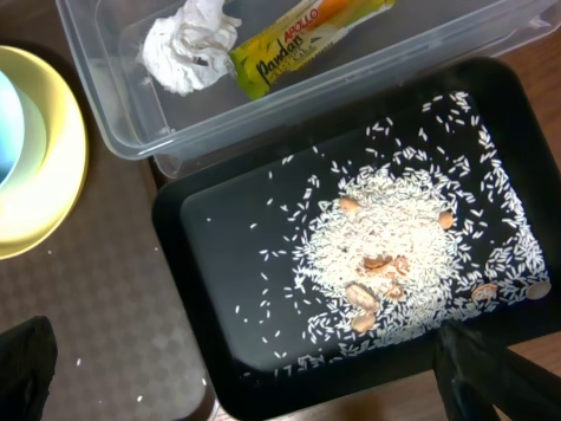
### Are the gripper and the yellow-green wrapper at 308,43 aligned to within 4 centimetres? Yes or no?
No.

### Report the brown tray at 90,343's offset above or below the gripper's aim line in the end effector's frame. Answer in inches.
Down 6.8 inches.

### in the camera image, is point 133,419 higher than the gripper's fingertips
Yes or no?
No.

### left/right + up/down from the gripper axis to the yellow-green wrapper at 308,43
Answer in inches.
Right 2.0 inches / up 2.6 inches.

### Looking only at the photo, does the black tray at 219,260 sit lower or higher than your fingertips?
Higher.

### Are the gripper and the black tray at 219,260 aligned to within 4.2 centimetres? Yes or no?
No.

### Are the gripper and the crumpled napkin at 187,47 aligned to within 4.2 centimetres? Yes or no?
No.

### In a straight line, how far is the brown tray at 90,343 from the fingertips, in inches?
About 11.2 inches.

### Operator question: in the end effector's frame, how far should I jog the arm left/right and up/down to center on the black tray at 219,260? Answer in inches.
Left 0.7 inches / down 3.9 inches.

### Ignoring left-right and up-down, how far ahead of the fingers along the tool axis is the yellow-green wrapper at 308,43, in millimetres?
About 241 millimetres.

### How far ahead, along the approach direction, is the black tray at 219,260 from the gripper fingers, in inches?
About 7.9 inches.

